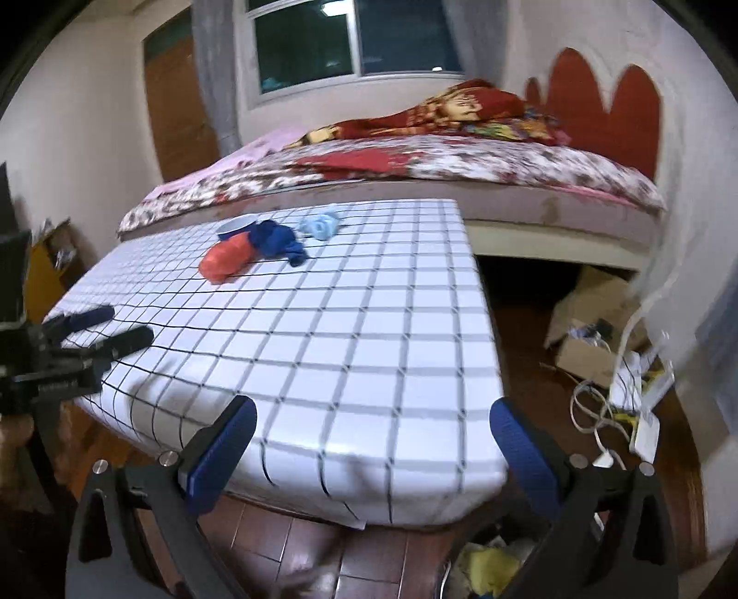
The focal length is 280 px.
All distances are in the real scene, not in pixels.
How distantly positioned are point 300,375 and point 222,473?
155 mm

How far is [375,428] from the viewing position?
181 mm

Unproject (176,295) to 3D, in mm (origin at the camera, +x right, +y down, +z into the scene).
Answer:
(-311, -36, 373)

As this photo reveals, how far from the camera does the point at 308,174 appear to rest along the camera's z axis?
62.1 centimetres

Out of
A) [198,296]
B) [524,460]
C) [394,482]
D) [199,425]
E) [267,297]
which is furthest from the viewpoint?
[198,296]

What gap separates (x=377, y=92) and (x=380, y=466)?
215.1cm

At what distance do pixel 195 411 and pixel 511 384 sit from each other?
720mm

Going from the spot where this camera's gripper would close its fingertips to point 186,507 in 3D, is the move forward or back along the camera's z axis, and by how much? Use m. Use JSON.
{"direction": "back", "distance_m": 0.079}

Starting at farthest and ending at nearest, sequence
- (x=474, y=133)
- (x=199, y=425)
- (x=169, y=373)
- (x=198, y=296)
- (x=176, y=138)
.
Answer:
1. (x=176, y=138)
2. (x=474, y=133)
3. (x=198, y=296)
4. (x=169, y=373)
5. (x=199, y=425)

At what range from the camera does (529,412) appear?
1.998ft

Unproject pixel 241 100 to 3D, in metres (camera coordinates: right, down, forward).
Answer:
(-1.028, -1.719, 1.570)

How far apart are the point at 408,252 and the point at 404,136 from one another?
1.017 metres

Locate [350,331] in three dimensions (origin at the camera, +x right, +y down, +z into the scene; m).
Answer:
(-0.020, 0.013, 0.262)

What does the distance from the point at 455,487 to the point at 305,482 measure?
10.5 cm

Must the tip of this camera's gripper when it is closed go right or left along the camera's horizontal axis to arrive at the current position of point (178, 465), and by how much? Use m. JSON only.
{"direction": "left", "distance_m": 0.057}

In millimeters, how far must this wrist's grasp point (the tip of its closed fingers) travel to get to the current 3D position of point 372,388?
81

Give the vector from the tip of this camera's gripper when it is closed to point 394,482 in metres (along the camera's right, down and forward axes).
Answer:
(0.014, 0.069, 0.031)

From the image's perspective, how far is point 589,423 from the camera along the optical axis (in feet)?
1.768

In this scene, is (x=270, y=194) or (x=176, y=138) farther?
(x=176, y=138)

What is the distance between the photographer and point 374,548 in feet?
1.365

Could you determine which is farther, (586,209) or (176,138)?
(176,138)

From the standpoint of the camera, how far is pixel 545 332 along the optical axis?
2.642 ft

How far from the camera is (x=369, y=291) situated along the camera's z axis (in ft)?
1.011

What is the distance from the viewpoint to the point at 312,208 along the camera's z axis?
0.583 meters

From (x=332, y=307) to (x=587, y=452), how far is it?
0.690 meters

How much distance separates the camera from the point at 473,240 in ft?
2.189

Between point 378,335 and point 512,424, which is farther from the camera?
point 378,335
